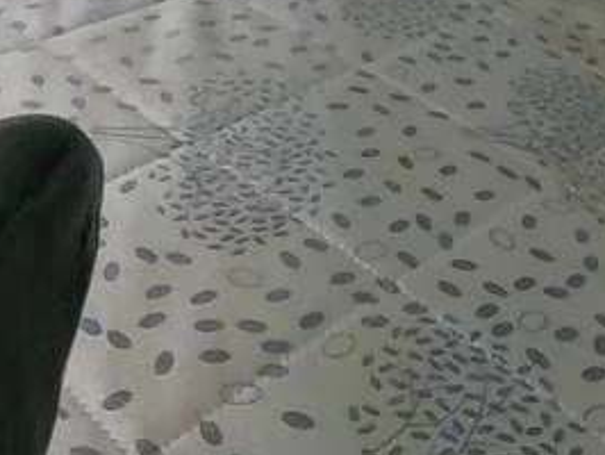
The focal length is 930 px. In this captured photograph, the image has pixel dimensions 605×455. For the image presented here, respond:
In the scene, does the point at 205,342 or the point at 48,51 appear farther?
the point at 48,51

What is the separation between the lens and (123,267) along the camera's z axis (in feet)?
1.006

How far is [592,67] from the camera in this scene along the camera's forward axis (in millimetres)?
427

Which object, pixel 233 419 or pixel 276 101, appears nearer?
pixel 233 419

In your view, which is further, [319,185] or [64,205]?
[319,185]

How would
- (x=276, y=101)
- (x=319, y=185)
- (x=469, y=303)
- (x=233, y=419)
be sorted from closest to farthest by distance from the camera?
1. (x=233, y=419)
2. (x=469, y=303)
3. (x=319, y=185)
4. (x=276, y=101)

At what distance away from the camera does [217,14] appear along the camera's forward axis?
0.436 meters

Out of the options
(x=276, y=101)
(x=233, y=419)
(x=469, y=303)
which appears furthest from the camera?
(x=276, y=101)

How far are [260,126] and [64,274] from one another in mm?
282

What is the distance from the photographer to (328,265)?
31.4 centimetres

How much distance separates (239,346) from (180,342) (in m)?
0.018

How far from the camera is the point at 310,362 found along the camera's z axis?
283mm

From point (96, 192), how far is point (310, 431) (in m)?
0.175

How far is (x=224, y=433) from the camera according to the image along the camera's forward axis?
0.263 metres

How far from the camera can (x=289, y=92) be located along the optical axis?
1.280 feet

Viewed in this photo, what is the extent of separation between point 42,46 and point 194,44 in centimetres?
6.6

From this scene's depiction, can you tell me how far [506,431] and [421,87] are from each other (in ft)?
0.580

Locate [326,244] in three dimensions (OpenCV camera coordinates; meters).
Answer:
(0.008, 0.005, 0.322)

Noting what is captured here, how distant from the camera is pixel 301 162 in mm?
355

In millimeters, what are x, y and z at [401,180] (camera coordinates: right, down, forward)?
(38, -18, 351)

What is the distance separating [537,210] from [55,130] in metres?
0.274

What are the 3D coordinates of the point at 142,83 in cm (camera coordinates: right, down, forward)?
(-6.7, -6.1, 38.8)

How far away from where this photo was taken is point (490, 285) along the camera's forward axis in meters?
0.312
